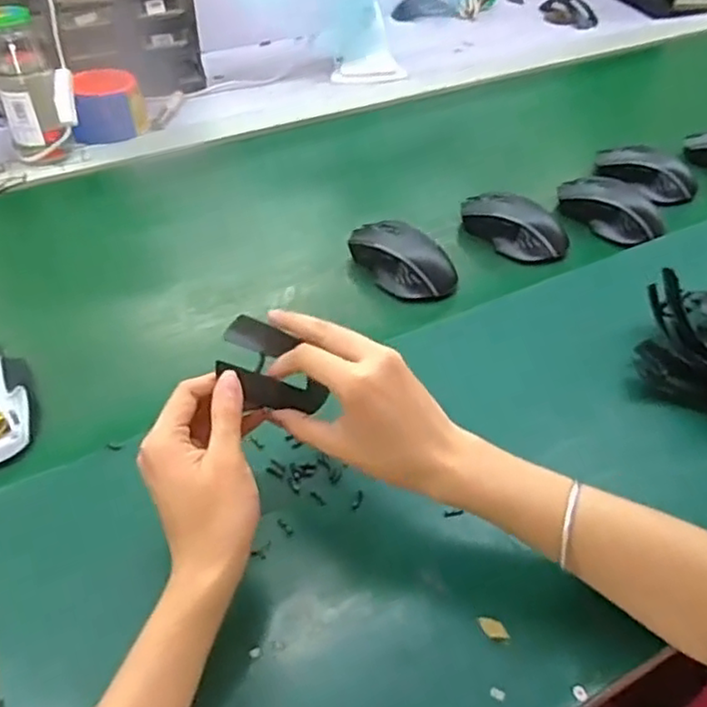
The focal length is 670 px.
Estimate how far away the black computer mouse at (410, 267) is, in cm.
66.1
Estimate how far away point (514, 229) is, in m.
0.692
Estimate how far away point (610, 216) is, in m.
0.726
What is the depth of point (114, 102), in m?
0.812
